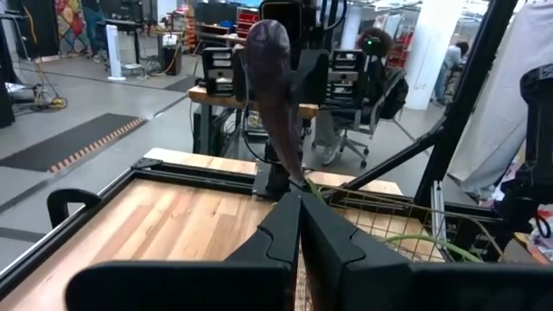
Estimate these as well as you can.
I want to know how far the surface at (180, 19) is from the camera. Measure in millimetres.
It's 5109 mm away.
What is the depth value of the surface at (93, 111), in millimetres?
Estimated at 3497 mm.
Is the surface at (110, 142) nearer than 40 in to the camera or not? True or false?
false
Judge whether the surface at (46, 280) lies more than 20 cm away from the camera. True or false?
true
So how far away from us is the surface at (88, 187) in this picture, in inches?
Depth: 82.6 in.
